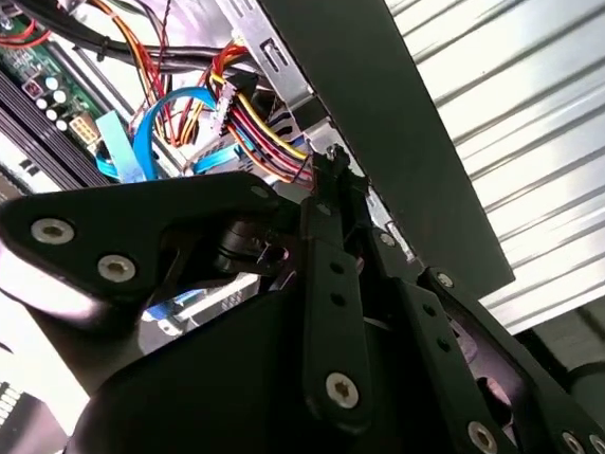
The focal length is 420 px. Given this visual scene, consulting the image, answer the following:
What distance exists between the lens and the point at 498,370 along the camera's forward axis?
0.098m

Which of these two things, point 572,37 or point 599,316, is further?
point 599,316

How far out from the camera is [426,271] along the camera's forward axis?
119 millimetres

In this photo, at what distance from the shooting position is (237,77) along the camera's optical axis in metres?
0.154

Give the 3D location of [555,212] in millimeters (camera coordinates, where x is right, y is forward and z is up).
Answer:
(244, 396, 14)

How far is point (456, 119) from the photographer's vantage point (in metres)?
0.344

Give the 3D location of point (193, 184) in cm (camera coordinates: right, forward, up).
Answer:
(-2.6, 10.0, 1.0)

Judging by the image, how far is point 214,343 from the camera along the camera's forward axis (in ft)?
0.230

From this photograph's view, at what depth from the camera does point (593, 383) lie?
0.710 meters

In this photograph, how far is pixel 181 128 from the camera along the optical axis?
0.875 ft

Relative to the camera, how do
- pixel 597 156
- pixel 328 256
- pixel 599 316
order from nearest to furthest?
pixel 328 256 → pixel 597 156 → pixel 599 316

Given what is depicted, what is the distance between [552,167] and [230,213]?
36.9 cm

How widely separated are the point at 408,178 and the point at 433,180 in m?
0.011

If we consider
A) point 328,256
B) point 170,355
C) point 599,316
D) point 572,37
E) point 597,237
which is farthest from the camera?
point 599,316

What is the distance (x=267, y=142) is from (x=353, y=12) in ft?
0.181

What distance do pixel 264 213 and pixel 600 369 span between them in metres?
0.831

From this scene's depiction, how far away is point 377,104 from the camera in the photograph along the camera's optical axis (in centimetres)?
15.9

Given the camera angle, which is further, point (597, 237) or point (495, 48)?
point (597, 237)

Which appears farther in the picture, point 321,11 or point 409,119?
point 409,119

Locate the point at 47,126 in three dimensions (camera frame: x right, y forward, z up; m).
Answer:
(-0.189, 0.309, 0.075)

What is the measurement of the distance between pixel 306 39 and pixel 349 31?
0.61 inches

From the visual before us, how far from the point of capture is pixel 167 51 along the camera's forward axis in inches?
9.95

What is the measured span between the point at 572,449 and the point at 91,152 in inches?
13.39
